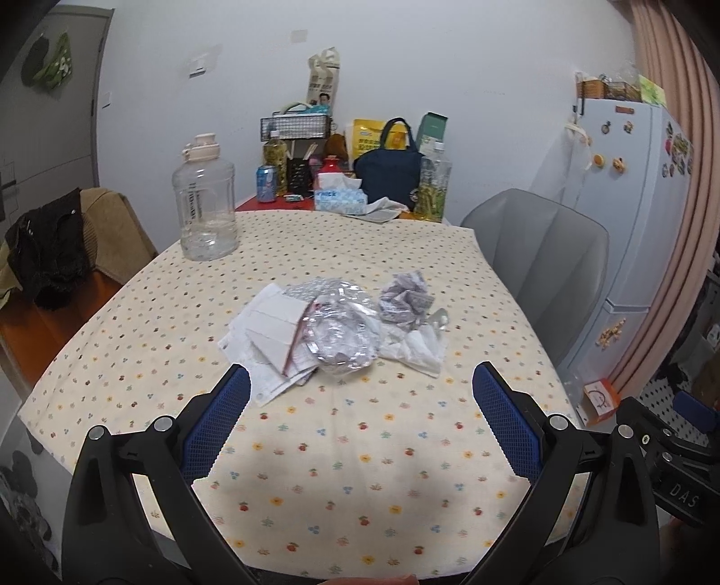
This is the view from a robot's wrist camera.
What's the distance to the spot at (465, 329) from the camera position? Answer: 35.0 centimetres.
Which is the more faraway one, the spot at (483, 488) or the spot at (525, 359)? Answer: The spot at (525, 359).
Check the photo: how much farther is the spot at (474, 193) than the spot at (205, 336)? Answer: 82.7 centimetres.
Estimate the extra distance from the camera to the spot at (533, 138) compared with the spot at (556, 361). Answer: 42.4 centimetres.
